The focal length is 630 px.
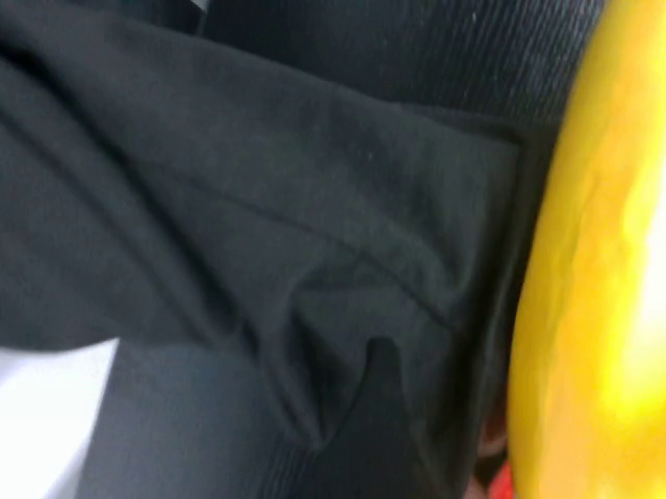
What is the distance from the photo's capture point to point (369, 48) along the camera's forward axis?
0.335 meters

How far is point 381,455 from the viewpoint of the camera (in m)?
0.066

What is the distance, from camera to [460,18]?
0.318 m

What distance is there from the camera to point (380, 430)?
2.89 inches

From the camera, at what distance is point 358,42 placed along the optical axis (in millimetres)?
336

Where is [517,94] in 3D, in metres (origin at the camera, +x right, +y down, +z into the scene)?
(0.094, -0.082, 0.315)

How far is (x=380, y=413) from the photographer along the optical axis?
0.260 ft

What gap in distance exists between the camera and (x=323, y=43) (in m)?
0.342

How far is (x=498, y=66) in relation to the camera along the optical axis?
1.035 feet

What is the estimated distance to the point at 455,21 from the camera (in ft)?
1.050
